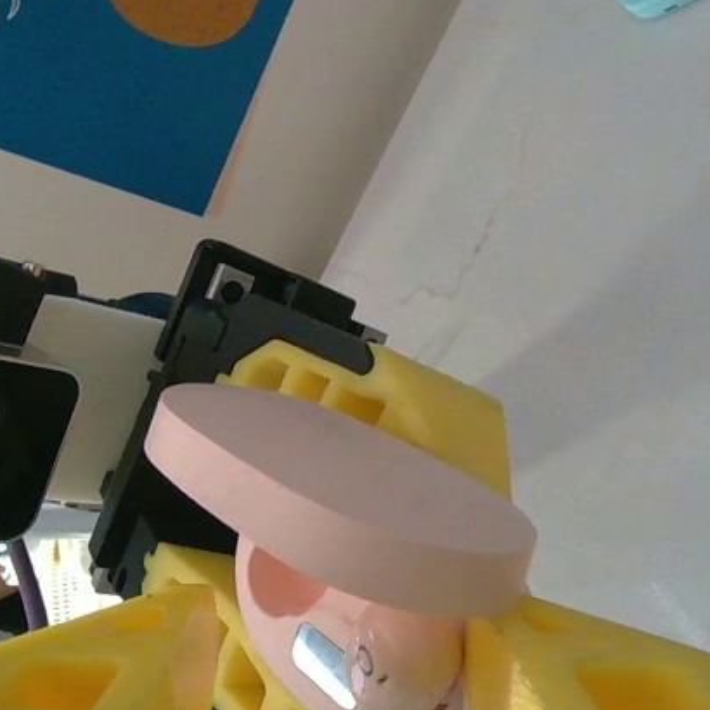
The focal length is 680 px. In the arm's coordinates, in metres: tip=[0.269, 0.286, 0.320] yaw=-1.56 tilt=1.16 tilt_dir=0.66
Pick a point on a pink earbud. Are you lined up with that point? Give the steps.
Pink earbud: at (404, 655)
Spot straight below the gripper: (353, 617)
Gap right in the picture ~ 0.009 m
Gap up in the picture ~ -0.005 m
Picture right, in the arm's axes = (cos(yaw), sin(yaw)) = (cos(-1.56), sin(-1.56)) = (0.011, -1.000)
Picture up, in the arm's axes = (-sin(yaw), cos(yaw)) = (1.000, 0.011)
Move = gap right * picture right + gap up * picture up = 0.009 * (0.011, -1.000) + (-0.005) * (1.000, 0.011) = (-0.005, -0.009) m
Goal = tip + move = (0.269, 0.286) + (-0.005, -0.009) = (0.264, 0.277) m
Distance to move = sqrt((-0.005)**2 + (-0.009)**2) = 0.010 m
Lined up (within 0.02 m)? 0.010 < 0.02, so yes
